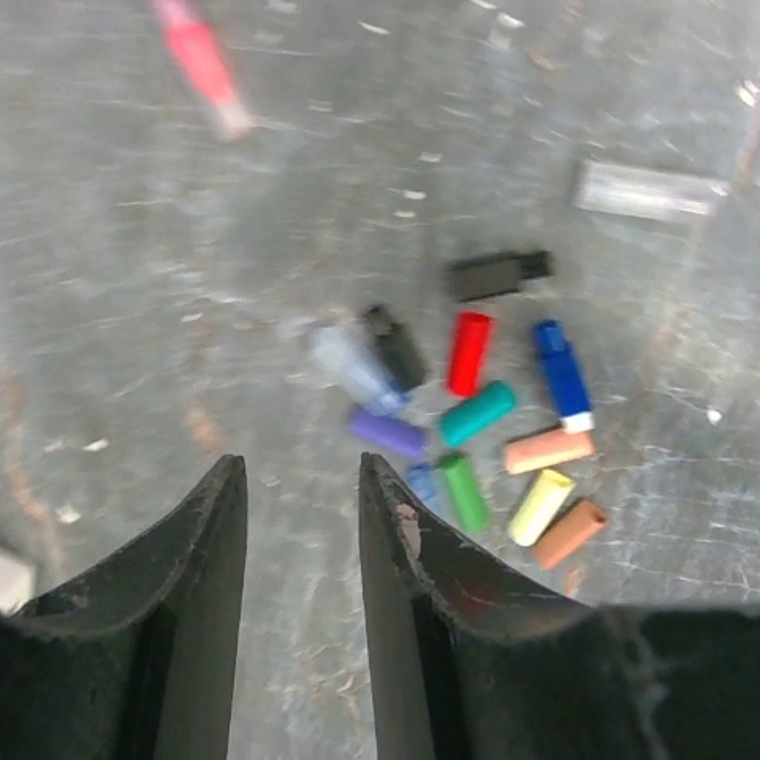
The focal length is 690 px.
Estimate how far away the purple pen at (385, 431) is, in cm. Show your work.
Actual span ~ 3.1 cm
Endpoints: (352, 418), (425, 447)
Span in pixels = sqrt((425 - 352)**2 + (447 - 418)**2) = 79 px
Distance from the camera = focal length * actual span / span in pixels = 690 * 3.1 / 79 = 27.1 cm
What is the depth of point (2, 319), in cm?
30.8
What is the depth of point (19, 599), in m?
0.35
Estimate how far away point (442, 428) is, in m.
0.26
